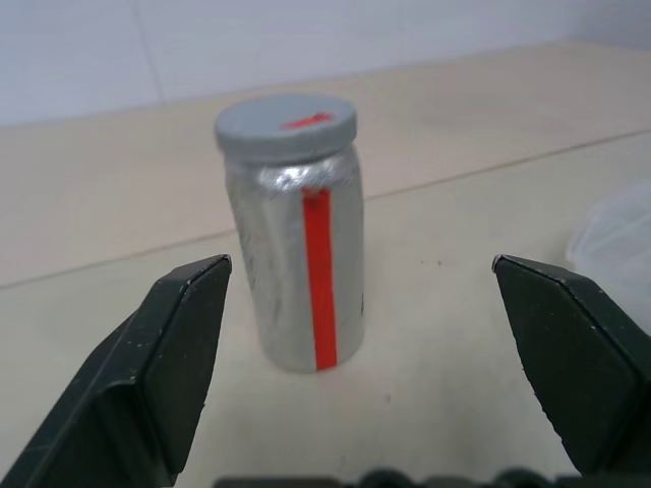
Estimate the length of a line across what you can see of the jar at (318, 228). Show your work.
Actual size ≈ 5.1 cm
Opposite edges: (241, 244), (363, 219)
Apparent size = √((363 − 241)² + (244 − 219)²) = 125 px
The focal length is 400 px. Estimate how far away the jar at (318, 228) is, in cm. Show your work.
Depth = focal length × actual size ÷ apparent size = 400 × 5.1 ÷ 125 = 16.3 cm
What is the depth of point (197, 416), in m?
0.079
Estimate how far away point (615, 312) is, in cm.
6.9
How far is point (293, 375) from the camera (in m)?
0.195
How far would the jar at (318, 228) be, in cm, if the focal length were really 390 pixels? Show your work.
Depth = focal length × actual size ÷ apparent size = 390 × 5.1 ÷ 125 = 15.9 cm
